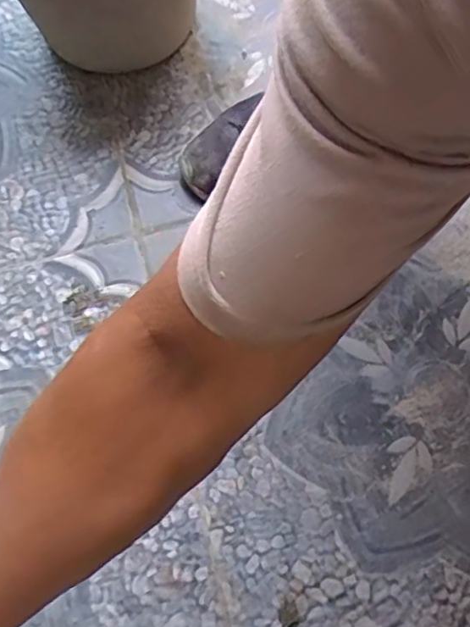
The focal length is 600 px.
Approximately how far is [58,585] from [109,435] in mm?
106

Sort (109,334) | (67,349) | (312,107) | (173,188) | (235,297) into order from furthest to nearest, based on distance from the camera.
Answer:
(173,188), (67,349), (109,334), (235,297), (312,107)

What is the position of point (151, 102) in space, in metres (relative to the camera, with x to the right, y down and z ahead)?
(-0.104, -0.260, 0.725)

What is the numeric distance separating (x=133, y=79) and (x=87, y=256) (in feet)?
0.811

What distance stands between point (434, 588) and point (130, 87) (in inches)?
25.07

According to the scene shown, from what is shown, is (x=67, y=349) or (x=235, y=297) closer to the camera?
(x=235, y=297)

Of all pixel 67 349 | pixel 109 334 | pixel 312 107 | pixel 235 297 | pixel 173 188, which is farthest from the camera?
pixel 173 188

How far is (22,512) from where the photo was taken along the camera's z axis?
31.9 centimetres

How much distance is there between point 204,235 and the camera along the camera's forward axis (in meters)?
0.260

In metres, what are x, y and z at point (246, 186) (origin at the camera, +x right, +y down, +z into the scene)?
(0.004, -0.051, 0.240)

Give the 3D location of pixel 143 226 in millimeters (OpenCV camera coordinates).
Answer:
(-101, -97, 664)

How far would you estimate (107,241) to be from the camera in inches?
26.13

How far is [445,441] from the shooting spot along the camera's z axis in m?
0.585

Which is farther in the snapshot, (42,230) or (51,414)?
(42,230)

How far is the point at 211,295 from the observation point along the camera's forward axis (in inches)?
10.16

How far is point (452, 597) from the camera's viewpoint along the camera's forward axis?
54.2 centimetres

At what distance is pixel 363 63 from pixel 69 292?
0.514 m

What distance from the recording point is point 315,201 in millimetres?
220

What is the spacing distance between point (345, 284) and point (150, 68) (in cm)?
60.1

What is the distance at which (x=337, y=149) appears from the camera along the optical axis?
208mm

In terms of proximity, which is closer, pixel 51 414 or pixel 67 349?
pixel 51 414

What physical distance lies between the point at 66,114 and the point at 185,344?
0.538 m

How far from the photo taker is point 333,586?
54.8 centimetres
